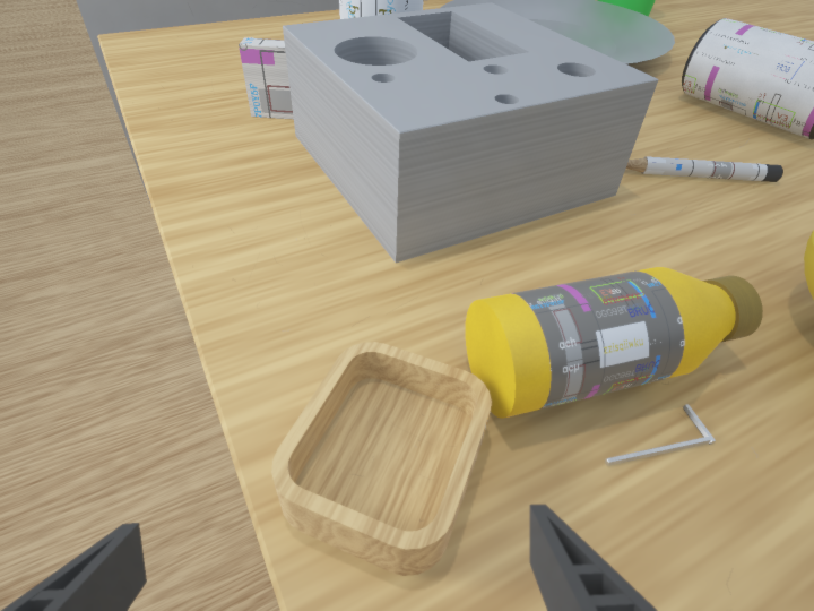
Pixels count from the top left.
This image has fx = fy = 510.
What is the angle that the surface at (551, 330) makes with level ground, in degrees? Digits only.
24
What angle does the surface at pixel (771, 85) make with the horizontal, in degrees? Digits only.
82
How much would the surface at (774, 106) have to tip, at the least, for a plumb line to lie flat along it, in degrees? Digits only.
18
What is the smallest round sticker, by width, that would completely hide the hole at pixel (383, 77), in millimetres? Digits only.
14
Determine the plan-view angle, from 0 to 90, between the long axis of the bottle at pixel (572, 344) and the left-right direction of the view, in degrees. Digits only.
16
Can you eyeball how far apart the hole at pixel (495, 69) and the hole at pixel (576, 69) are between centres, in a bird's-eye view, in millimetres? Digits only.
50
